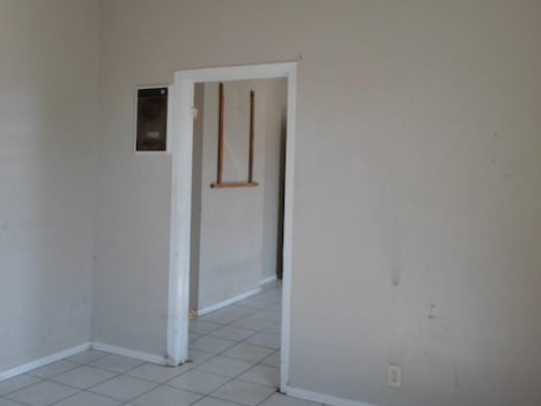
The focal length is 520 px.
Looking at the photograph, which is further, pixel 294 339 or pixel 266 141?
pixel 266 141

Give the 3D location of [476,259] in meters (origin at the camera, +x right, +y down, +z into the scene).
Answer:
(1.03, 0.28, 2.63)

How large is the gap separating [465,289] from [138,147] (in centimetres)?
225

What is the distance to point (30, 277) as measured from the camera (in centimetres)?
334

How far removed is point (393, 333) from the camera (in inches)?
111

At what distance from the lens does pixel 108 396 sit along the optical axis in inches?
119

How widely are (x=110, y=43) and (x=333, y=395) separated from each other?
2.74 meters

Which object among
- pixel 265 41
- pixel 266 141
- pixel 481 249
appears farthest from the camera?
pixel 266 141

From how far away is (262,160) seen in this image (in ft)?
18.2

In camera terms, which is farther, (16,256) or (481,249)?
(16,256)

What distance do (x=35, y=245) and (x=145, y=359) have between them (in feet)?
3.45

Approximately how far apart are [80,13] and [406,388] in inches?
123

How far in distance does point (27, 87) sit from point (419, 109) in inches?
93.1

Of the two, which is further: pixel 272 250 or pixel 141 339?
pixel 272 250

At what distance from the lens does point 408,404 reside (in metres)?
2.80

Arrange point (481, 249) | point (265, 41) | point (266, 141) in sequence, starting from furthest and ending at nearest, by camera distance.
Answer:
1. point (266, 141)
2. point (265, 41)
3. point (481, 249)

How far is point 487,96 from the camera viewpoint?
2.59 m

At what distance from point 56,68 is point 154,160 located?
34.4 inches

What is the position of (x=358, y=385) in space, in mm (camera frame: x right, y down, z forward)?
(484, 998, 2916)

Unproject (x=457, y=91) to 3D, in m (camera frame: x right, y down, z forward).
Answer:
(0.95, -0.57, 2.65)

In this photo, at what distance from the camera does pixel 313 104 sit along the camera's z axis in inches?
118

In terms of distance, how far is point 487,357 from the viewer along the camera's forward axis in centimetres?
262

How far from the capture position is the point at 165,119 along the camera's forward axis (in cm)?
345
